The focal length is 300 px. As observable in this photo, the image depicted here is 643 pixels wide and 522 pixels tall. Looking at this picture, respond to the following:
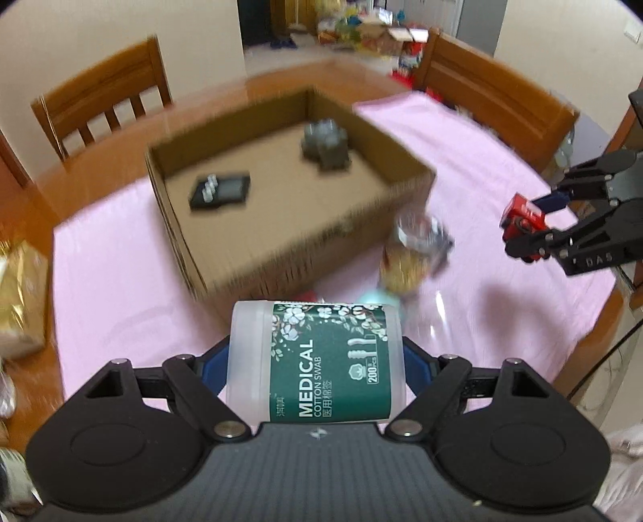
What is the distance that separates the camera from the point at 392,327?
0.132 meters

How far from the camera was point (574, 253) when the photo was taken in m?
0.148

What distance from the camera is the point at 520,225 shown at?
209mm

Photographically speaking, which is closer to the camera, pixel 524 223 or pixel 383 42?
pixel 524 223

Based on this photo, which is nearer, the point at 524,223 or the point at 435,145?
the point at 524,223

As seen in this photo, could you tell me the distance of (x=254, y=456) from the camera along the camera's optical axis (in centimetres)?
5.1

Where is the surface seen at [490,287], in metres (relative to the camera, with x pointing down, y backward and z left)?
(0.019, -0.290, -0.190)

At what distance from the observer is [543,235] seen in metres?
0.188

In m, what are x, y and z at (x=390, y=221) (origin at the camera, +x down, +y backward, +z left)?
(-0.047, -0.280, -0.069)

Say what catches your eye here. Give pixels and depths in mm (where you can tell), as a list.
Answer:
- clear cup (442, 317)
- grey toy animal (326, 147): 320 mm
- white cotton swab jar (318, 357): 122 mm
- open cardboard box (289, 241)
- red train (523, 217): 210 mm
- black remote (219, 191): 321 mm

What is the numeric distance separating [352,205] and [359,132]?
0.337 ft

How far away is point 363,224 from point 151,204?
278 mm

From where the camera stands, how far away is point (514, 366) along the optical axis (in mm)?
83

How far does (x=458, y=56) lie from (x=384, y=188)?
18.10 inches

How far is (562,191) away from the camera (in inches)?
8.05

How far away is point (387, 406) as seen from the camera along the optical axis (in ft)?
0.368

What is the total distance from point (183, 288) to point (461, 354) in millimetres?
282

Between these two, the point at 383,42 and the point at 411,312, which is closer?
the point at 411,312
